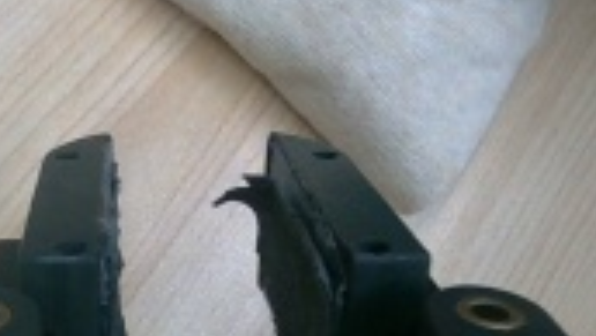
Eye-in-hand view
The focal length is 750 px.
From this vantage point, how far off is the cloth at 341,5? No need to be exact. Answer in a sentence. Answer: The cloth at 341,5 is at a depth of 15 cm.
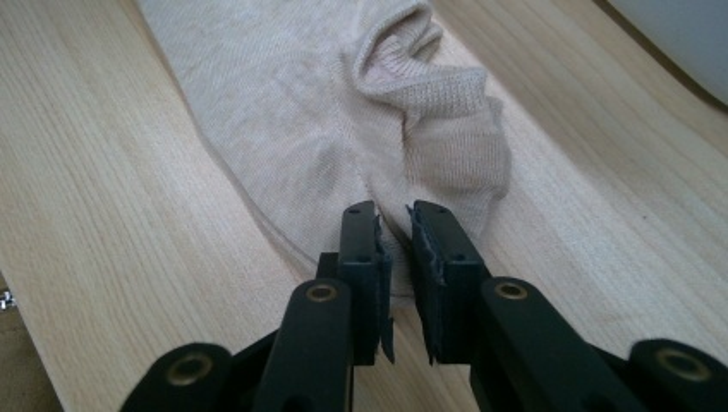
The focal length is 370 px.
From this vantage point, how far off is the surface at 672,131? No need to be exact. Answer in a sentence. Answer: The surface at 672,131 is at a depth of 12 cm.
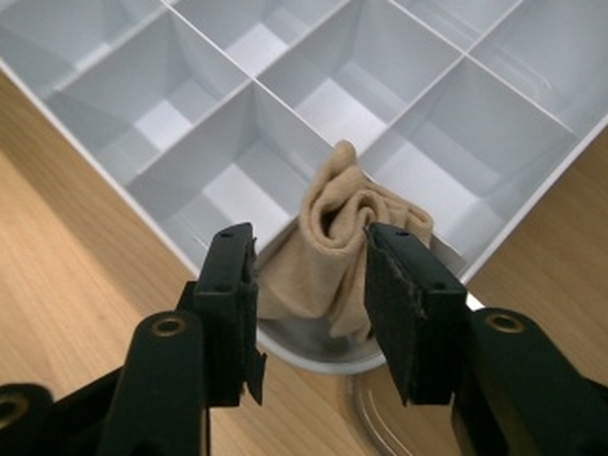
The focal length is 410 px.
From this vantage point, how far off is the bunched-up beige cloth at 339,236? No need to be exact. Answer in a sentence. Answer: The bunched-up beige cloth at 339,236 is at a depth of 15 cm.
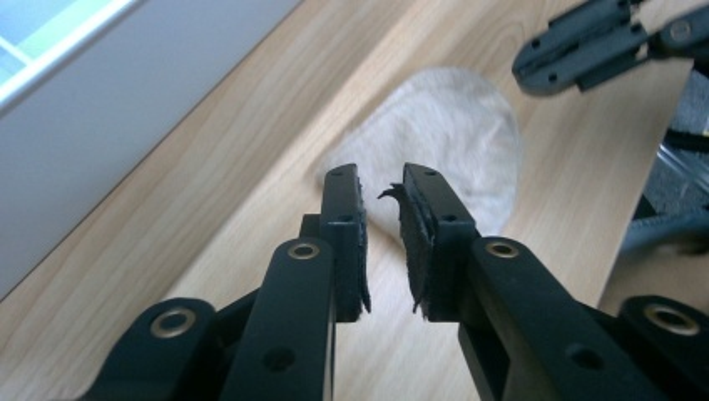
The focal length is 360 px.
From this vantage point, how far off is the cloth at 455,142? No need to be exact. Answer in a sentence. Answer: The cloth at 455,142 is at a depth of 19 cm.
